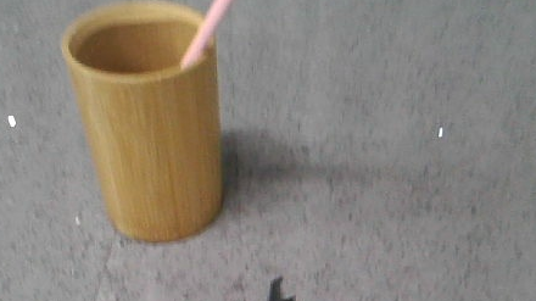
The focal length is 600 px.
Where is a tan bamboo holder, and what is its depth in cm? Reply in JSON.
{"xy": [150, 112], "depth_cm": 31.3}
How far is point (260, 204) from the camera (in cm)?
41.3
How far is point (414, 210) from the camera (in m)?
0.408
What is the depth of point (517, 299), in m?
0.358
